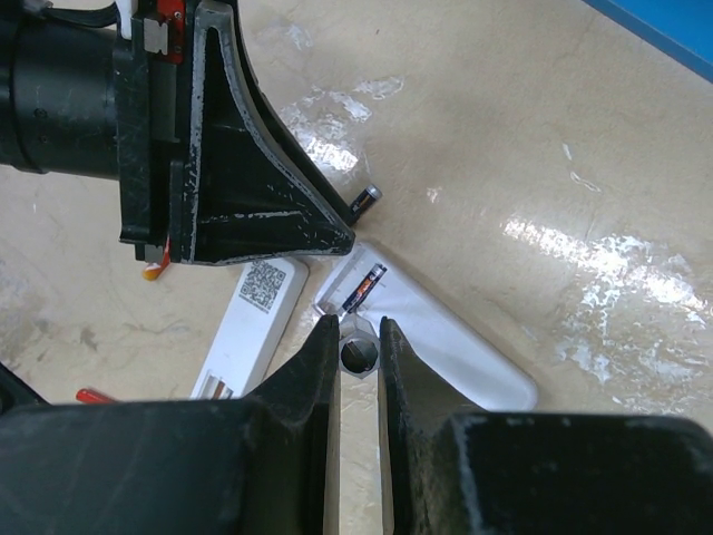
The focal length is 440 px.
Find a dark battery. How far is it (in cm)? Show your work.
Pixel: (354, 300)
Edges: (345, 311), (383, 265)
Apparent span = √((383 - 345)² + (311 - 265)²) = 60 px
Real span ≈ 3.5 cm
Distance = focal length × real span / apparent span = 440 × 3.5 / 60 = 25.7 cm
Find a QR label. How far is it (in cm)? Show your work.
Pixel: (261, 287)
Edges: (252, 303), (270, 265)
Apparent span = √((270 - 252)² + (303 - 265)²) = 42 px
Real span ≈ 2.7 cm
Distance = focal length × real span / apparent span = 440 × 2.7 / 42 = 28.3 cm
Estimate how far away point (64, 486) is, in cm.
3.0
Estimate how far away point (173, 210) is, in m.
0.17
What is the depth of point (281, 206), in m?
0.19
